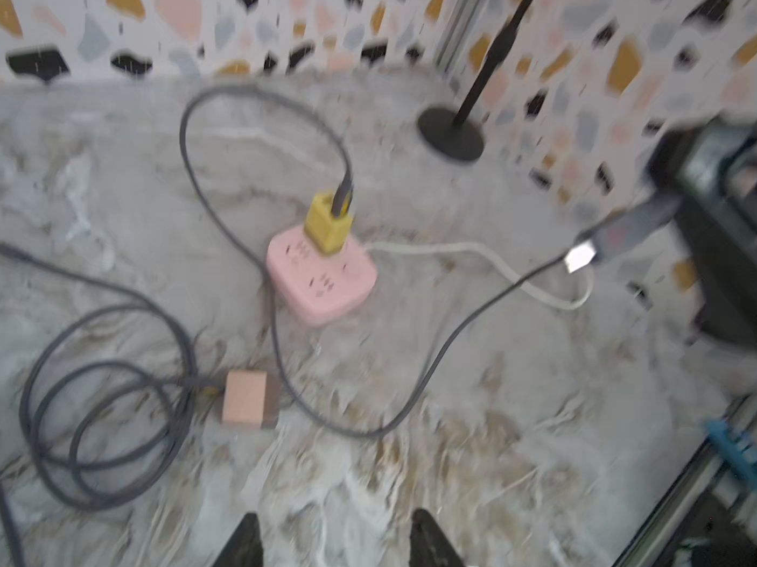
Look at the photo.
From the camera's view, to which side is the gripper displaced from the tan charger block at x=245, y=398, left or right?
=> right
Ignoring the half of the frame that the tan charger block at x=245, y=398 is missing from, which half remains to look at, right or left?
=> left
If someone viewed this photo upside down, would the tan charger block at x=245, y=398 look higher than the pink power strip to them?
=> yes
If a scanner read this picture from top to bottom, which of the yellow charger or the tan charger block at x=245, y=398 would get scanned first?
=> the yellow charger
